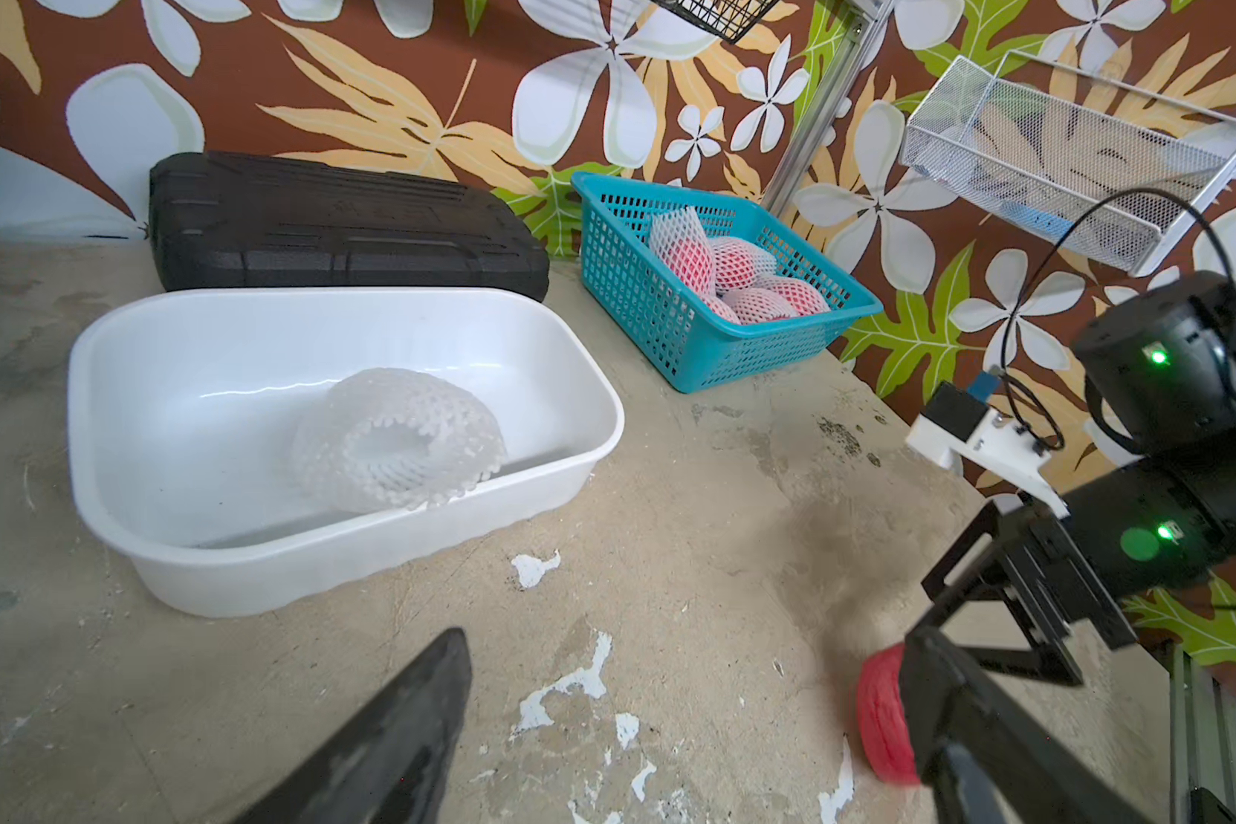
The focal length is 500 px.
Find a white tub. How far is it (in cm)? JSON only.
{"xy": [174, 553], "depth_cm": 17.8}
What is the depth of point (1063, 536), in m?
0.26
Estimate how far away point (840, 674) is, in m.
0.34
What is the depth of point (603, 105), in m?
0.55
